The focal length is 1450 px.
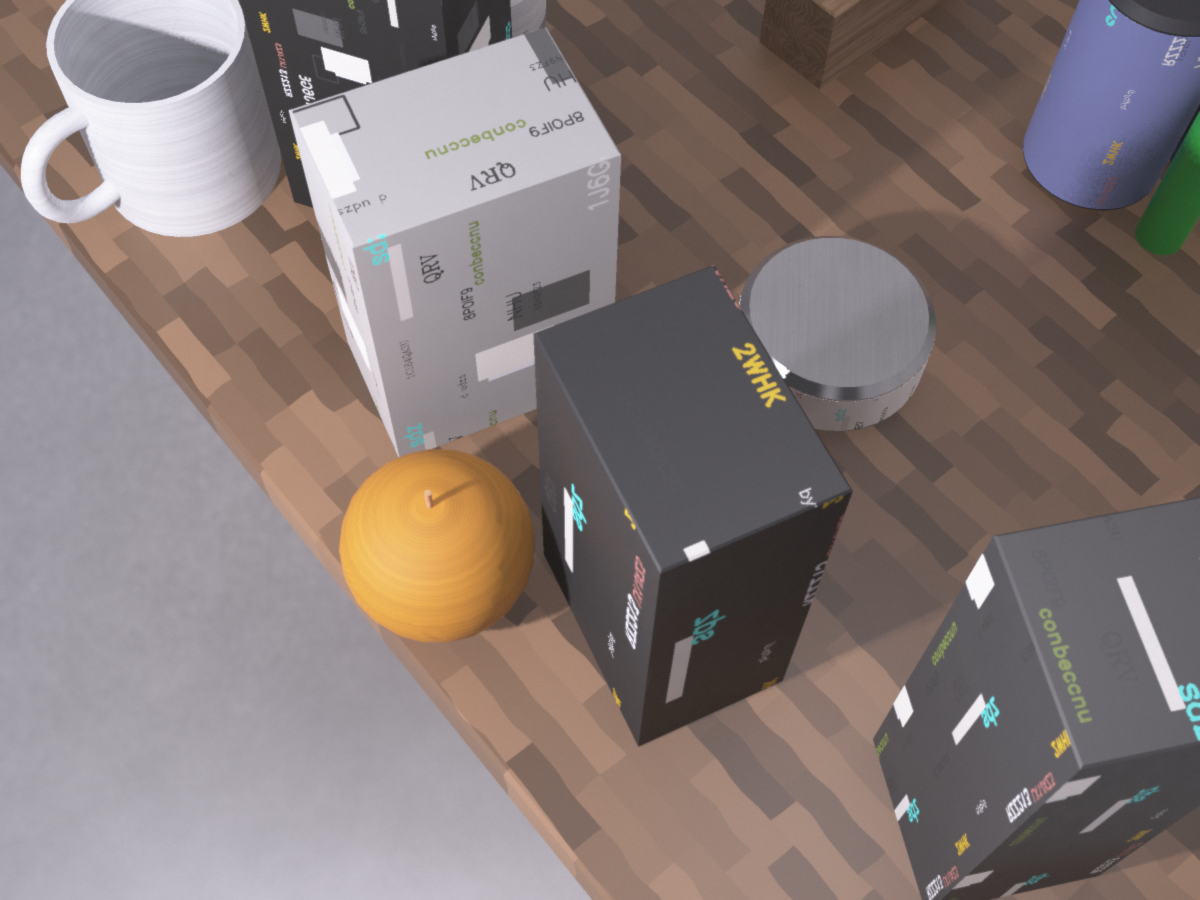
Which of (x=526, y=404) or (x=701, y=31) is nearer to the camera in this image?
(x=526, y=404)

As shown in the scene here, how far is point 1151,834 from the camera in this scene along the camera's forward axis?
48.5 centimetres

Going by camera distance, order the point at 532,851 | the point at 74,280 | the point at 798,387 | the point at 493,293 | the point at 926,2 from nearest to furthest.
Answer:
the point at 493,293, the point at 798,387, the point at 926,2, the point at 532,851, the point at 74,280

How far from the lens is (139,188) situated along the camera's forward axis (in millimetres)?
651

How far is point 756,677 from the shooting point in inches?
21.92

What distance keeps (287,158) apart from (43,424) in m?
0.988

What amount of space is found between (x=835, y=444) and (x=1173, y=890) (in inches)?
8.65

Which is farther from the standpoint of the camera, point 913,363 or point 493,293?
point 913,363

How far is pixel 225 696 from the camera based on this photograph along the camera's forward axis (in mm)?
1395

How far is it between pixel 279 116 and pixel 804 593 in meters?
0.318

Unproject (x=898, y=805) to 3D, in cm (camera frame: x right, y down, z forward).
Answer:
(11.3, 13.4, 54.8)

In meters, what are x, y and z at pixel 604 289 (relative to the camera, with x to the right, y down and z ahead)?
(0.002, -0.064, 0.580)

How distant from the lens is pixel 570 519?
1.697 ft

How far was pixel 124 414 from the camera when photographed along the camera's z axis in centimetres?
154.2

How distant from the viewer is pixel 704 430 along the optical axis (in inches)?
17.33

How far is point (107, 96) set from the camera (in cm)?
68.0

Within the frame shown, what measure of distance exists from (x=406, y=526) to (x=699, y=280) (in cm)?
14.8
